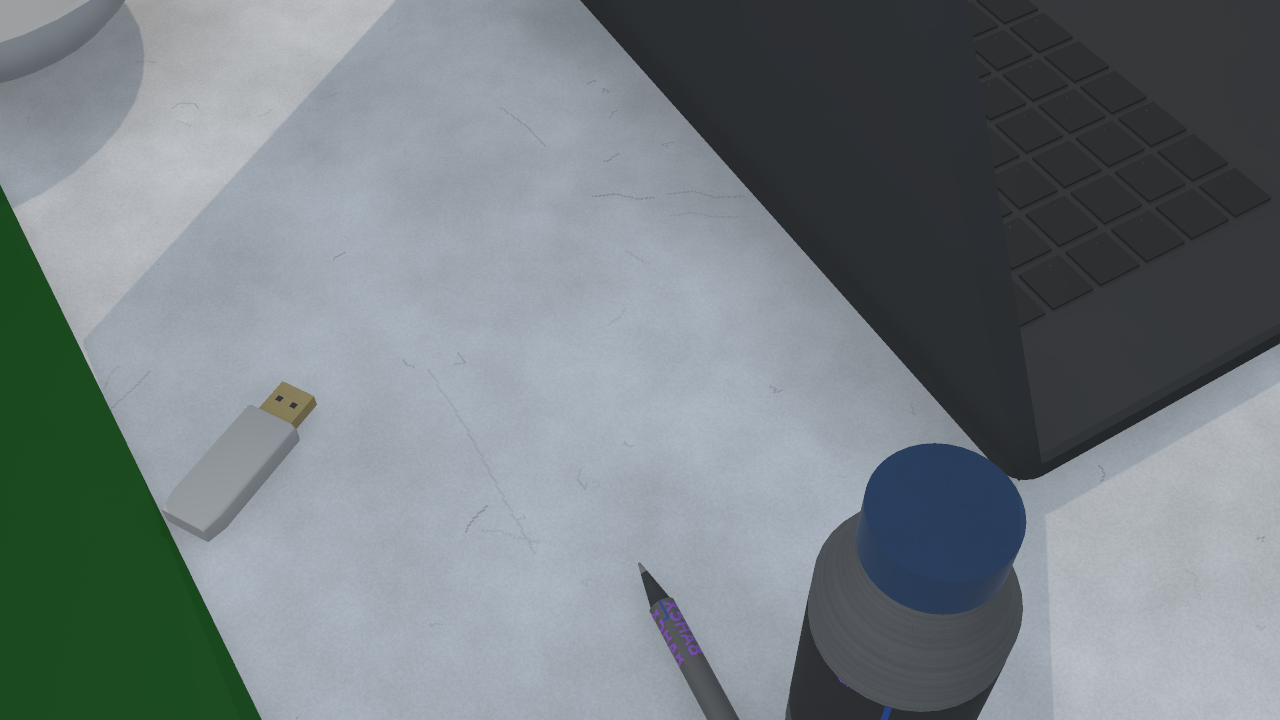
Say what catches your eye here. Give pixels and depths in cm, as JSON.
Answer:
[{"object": "bottle", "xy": [914, 594], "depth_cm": 23.9}]

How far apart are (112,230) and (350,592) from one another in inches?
6.60

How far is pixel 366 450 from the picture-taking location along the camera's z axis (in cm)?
37.9

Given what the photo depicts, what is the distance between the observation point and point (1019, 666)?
1.102 ft

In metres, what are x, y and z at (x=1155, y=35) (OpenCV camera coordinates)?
(0.188, -0.118, 0.471)

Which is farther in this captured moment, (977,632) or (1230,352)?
(1230,352)

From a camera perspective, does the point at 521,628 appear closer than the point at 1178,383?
Yes

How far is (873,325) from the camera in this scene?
0.401 meters

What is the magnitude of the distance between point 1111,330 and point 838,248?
0.089 m

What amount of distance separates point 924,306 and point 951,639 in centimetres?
10.0

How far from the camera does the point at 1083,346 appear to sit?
1.261ft

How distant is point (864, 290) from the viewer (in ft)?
1.245

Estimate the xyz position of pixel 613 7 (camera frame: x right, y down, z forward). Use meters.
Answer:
(-0.009, -0.123, 0.450)

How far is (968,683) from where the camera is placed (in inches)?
10.03

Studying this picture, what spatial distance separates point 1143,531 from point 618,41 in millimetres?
258

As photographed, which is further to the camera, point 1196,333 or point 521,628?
point 1196,333

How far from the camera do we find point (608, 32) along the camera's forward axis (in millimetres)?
495

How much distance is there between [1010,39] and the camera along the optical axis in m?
0.469
